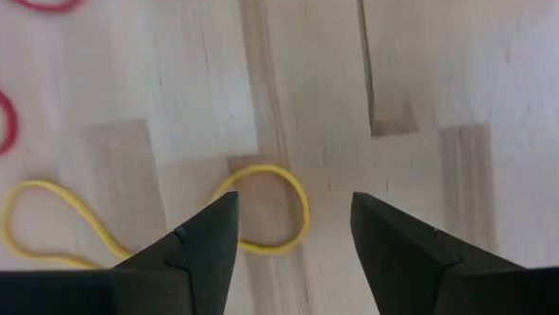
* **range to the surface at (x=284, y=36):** 116 mm
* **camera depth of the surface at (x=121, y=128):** 124 mm
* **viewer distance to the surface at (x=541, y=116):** 115 mm
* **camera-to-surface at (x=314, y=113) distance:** 119 mm
